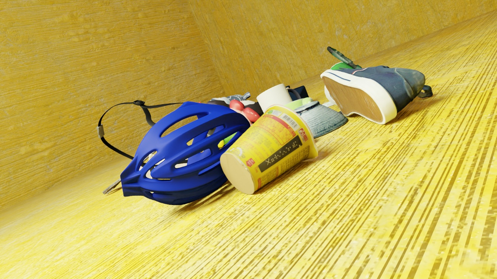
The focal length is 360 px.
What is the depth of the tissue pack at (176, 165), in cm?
96.9
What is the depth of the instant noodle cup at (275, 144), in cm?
51.4
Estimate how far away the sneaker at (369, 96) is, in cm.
67.4
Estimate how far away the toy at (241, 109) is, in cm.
102.9
